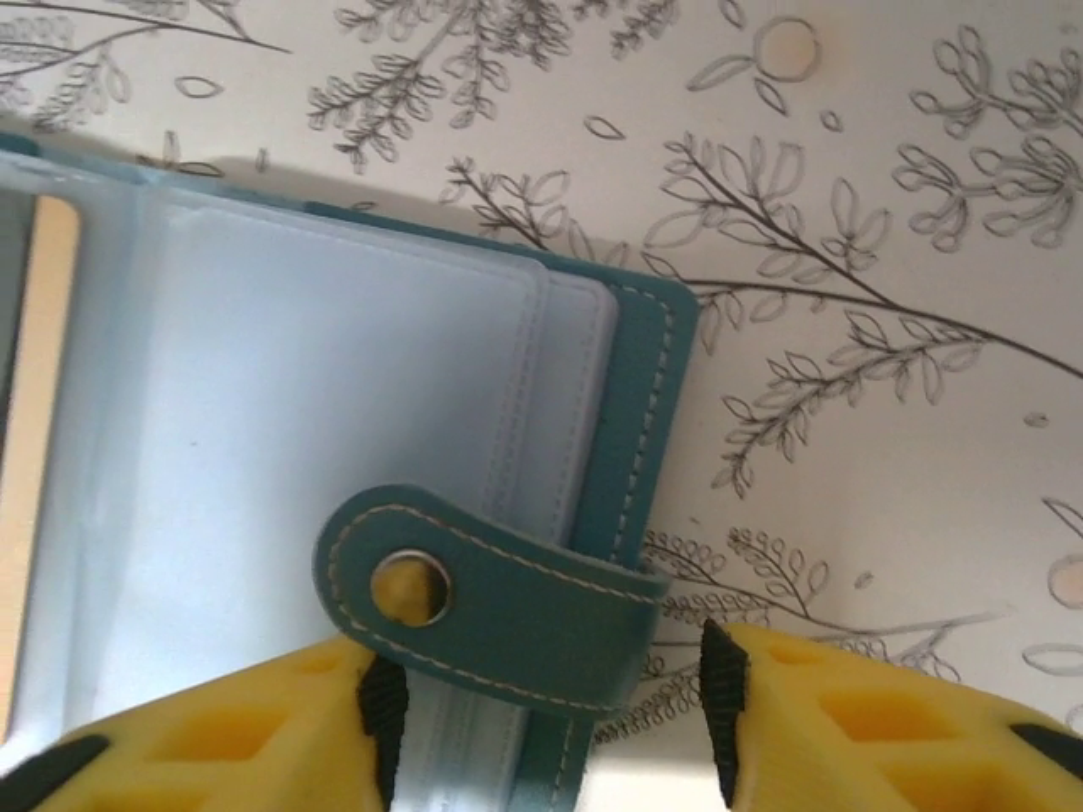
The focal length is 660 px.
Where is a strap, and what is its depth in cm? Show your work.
Position in the image: (547, 626)
Opposite edges: (318, 543), (642, 662)
Size in pixels = √((642 - 318)² + (662 - 543)²) = 345 px
Real size ≈ 4.4 cm
Distance = focal length · real size / size in pixels = 660 · 4.4 / 345 = 8.4 cm
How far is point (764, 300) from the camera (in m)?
0.097
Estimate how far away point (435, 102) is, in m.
0.097
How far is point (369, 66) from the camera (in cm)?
9.7
